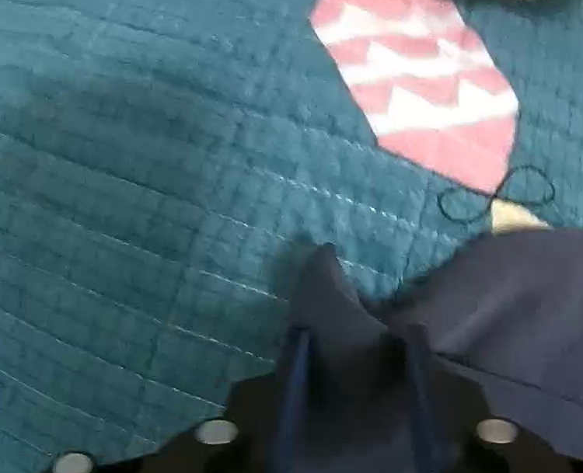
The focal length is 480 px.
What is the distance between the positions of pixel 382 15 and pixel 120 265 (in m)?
0.131

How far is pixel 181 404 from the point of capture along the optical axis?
13.7 cm

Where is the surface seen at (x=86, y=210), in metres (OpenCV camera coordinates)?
(-0.068, -0.008, 0.147)

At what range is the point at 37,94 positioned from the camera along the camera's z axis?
0.509 feet

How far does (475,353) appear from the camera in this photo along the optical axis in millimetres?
141

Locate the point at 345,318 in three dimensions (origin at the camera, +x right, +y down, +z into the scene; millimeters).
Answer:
(14, 22, 127)

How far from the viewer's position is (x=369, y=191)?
6.05 inches

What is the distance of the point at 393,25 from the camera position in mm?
168

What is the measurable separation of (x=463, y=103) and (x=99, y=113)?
0.430ft

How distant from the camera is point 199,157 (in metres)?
0.153

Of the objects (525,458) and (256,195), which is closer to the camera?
(525,458)

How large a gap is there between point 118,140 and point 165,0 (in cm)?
6.1

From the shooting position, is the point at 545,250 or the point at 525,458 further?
the point at 545,250

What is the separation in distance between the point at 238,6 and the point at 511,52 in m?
0.110

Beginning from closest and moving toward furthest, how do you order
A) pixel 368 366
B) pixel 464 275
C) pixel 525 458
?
1. pixel 525 458
2. pixel 368 366
3. pixel 464 275

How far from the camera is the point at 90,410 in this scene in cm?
13.4

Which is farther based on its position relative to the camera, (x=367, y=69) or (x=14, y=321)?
(x=367, y=69)

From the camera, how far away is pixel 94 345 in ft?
0.456

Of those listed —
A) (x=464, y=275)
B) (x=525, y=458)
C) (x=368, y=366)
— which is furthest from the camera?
(x=464, y=275)

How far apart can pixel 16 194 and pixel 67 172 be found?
0.021 metres

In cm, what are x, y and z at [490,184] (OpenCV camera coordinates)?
(6.9, -1.8, 15.7)

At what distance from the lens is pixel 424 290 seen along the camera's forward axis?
146 mm

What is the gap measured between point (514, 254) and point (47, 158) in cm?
16.2
